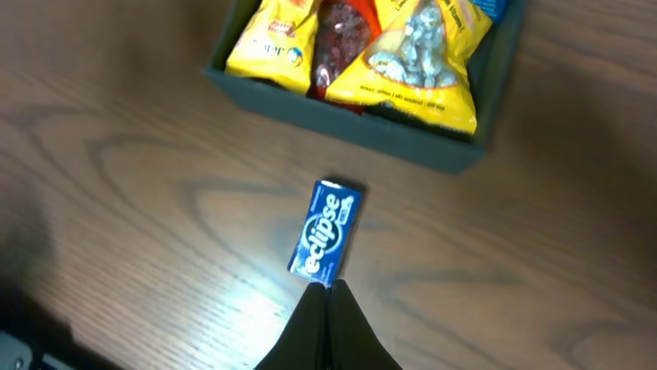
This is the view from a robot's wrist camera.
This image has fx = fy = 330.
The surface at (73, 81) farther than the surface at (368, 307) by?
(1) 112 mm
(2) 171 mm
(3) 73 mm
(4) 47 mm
(3) 73 mm
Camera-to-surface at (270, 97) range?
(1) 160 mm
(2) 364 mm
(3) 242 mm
(3) 242 mm
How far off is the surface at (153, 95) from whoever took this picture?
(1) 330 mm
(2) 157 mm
(1) 330 mm
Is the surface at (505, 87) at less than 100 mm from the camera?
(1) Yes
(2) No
(2) No
